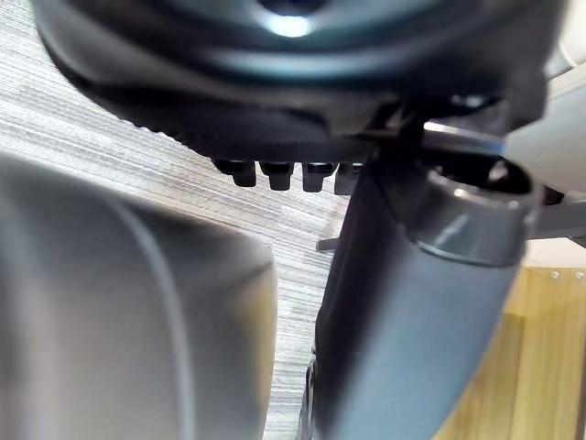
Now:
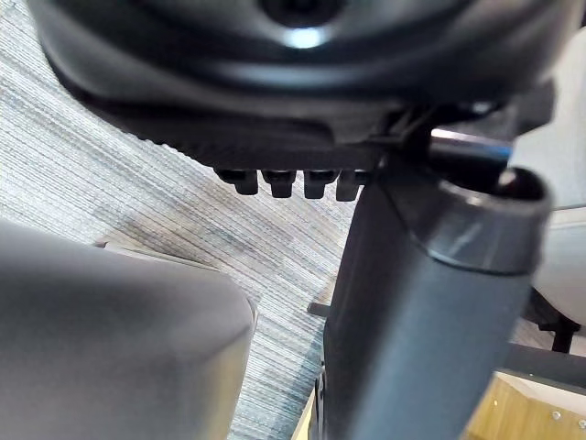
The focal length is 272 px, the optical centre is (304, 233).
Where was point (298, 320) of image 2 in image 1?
[310, 259]
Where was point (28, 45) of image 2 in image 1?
out of view
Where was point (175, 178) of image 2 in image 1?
[158, 155]
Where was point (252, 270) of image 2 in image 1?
[256, 225]
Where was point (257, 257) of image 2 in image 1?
[257, 212]
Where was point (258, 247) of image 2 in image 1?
[255, 202]
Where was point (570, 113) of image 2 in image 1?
out of view
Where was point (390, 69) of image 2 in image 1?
on the gripper
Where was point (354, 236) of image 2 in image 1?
on the gripper
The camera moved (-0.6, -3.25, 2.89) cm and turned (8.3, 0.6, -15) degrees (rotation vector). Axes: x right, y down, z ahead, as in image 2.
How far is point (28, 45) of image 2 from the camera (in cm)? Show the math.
In image 1: out of view, so can't triangulate
Estimated depth ≈ 38.1 cm
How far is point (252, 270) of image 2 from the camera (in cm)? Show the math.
In image 1: (256, 225)
Lens distortion: small
Without the rotation = (256, 225) rotated by (-8.3, -0.6, 15) degrees = (252, 251)
Parallax in y = 251 - 270 = -19 px
Pixels from centre = 251 - 233 = 18 px
Depth = (focal length * move down - pixels from centre * move ahead) / parallax = (272 * (-3.25) - 18 * 2.89) / (-19) = (-884 - 52.02) / (-19) = -936.02 / (-19) = 49.3 cm
